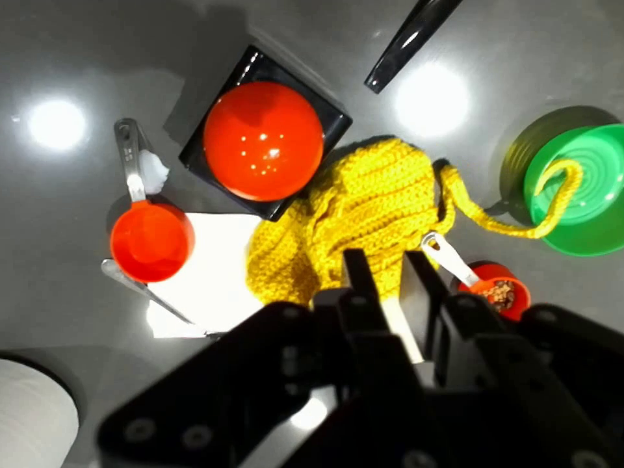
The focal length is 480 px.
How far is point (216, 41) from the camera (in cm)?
41.1
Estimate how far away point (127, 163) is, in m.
0.438
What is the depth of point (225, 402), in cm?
9.1
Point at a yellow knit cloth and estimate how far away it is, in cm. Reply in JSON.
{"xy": [368, 208], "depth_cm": 43.9}
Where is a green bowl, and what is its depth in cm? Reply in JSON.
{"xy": [623, 156], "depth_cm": 43.8}
